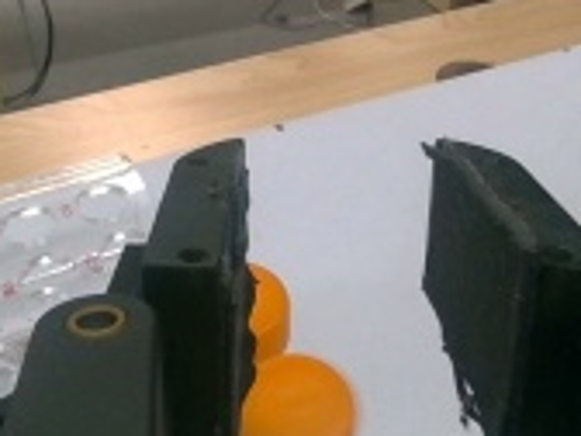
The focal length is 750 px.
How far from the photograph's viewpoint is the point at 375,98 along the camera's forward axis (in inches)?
17.84

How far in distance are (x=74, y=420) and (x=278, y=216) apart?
0.286 metres

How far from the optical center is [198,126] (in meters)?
0.425

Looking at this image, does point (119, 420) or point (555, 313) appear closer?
point (119, 420)

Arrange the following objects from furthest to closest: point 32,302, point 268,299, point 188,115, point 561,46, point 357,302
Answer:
1. point 561,46
2. point 188,115
3. point 357,302
4. point 32,302
5. point 268,299

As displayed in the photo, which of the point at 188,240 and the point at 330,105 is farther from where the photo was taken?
the point at 330,105

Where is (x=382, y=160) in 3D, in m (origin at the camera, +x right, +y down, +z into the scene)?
(0.045, -0.029, 0.375)

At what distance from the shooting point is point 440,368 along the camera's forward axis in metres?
0.283

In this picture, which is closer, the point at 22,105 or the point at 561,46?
the point at 561,46

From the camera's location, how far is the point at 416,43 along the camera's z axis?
19.94 inches

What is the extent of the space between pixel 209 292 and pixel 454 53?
1.487ft

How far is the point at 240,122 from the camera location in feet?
1.406

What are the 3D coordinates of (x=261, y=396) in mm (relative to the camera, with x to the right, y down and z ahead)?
(-5, 28, 121)

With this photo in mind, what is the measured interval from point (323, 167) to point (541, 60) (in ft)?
0.573

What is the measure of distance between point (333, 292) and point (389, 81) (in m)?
0.201

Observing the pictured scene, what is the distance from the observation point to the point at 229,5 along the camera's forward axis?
6.446 ft

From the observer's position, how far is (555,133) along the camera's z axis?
1.313 ft

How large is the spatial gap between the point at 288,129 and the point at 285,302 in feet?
0.856

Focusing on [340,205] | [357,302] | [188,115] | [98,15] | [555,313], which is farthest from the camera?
[98,15]

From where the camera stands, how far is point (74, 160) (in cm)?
39.9

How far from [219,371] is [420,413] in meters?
0.205

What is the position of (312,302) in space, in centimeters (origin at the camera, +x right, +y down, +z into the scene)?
(0.9, 3.4, 30.4)

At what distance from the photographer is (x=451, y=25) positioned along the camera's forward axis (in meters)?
0.525
